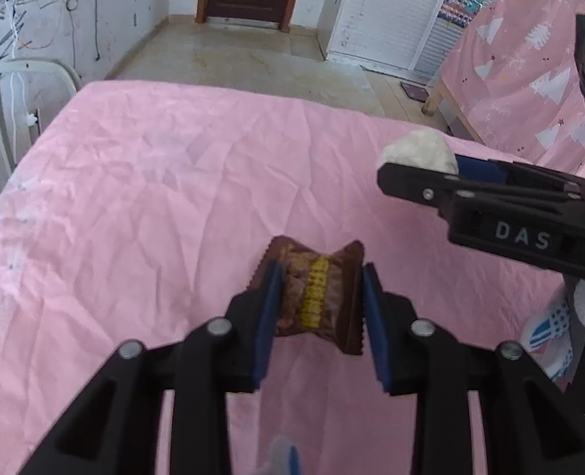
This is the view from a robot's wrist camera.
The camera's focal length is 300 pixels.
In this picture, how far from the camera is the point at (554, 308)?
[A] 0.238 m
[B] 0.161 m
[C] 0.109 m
[C]
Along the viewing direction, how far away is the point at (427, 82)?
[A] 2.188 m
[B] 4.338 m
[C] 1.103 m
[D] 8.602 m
[A]
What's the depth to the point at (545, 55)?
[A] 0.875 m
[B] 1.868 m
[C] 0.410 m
[A]
